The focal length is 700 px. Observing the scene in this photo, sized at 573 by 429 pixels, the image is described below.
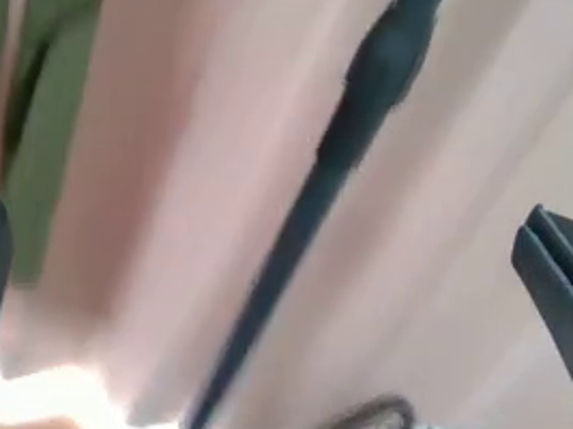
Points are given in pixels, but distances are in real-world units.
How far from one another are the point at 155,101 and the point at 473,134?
0.301 meters

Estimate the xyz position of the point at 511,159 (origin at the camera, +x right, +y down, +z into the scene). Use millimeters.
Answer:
(211, -52, 701)

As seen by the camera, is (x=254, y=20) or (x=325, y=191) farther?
(x=254, y=20)

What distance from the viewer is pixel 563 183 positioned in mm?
717

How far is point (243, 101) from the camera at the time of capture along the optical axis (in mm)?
668

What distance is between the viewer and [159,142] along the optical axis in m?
0.698

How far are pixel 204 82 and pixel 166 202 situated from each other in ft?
0.497

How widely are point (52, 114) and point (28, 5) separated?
89 millimetres

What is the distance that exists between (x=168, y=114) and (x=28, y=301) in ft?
1.141

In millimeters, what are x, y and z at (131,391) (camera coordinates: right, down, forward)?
(-213, 240, 928)

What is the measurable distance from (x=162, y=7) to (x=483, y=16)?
0.889 feet

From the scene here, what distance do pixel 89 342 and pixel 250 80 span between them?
1.438ft

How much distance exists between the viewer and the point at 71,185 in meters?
0.734

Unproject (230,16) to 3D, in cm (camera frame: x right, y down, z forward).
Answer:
(-5.1, -17.1, 61.5)

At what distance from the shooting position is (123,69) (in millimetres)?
646

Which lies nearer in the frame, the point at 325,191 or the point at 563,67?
the point at 325,191

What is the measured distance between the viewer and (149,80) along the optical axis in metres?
0.654

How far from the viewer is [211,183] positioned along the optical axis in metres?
0.728

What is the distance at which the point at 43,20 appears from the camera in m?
0.504

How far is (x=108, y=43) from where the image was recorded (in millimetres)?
632
